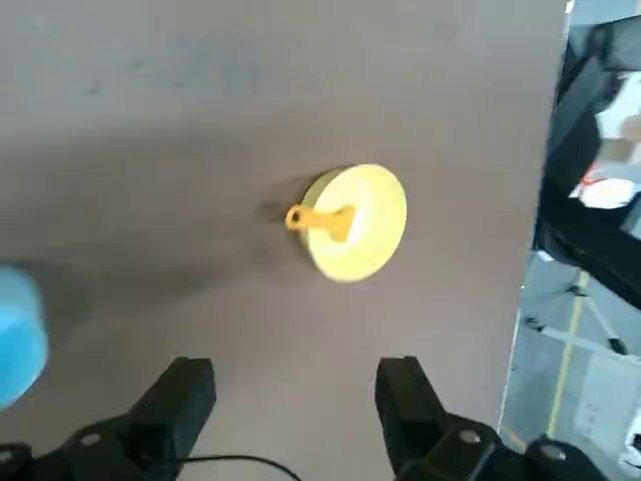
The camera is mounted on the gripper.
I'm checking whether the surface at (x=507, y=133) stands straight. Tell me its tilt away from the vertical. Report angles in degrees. ~90 deg.
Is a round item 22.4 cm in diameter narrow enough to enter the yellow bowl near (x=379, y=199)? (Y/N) N.
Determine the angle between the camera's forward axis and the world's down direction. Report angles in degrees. ~36 deg.
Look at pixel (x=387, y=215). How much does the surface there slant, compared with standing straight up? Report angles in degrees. ~18 deg.
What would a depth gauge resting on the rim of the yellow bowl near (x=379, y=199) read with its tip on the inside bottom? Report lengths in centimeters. ~4.3 cm.
